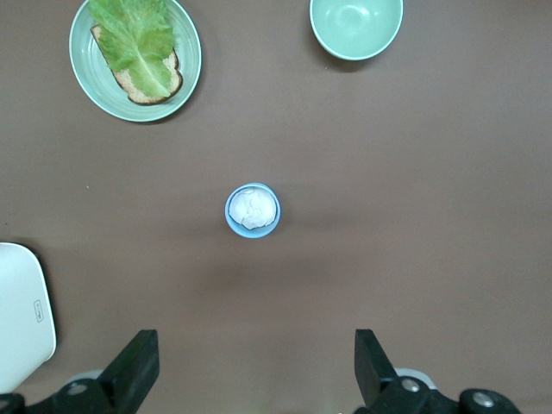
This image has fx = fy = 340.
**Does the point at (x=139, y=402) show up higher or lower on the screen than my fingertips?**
Lower.

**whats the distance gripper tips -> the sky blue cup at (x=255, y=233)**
Roughly 33.9 centimetres.

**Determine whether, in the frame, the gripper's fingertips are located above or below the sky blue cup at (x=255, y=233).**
Below.

